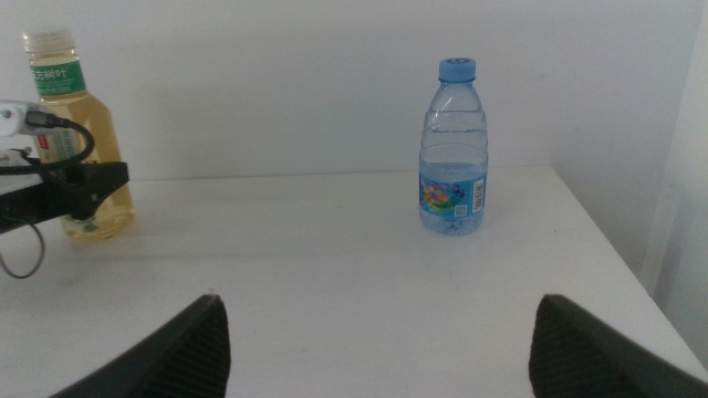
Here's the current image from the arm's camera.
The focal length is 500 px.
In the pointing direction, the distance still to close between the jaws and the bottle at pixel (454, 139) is 35 centimeters.
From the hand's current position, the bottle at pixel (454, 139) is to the right.
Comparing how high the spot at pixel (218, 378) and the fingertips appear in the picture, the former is lower.
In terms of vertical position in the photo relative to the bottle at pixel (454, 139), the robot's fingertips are further down.
